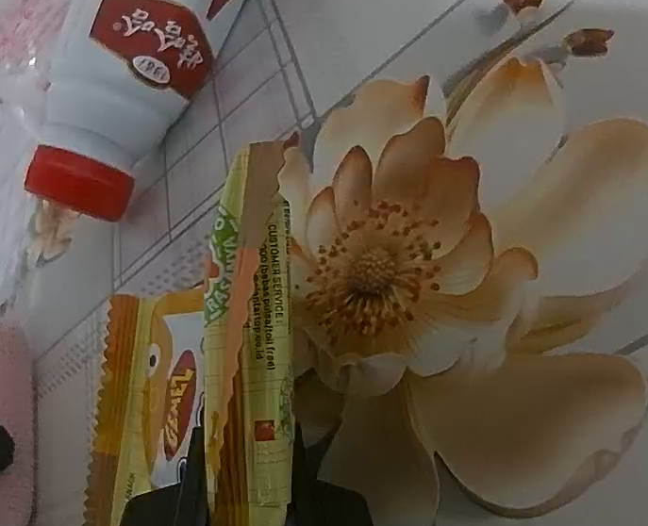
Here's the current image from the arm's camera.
Taking depth into account, the spot at column 380, row 101 and the spot at column 53, row 427 are 18.1 centimetres apart.
Of the spot at column 124, row 368 and the spot at column 514, row 54, the one with the larger depth is the spot at column 124, row 368.
The straight-line distance between the spot at column 260, row 252 and the spot at column 392, row 489 is 5.6 centimetres.
The camera is separated from the spot at column 392, row 489 by 11.3 centimetres.
The spot at column 260, row 252 appears at a camera distance of 11.0 centimetres.
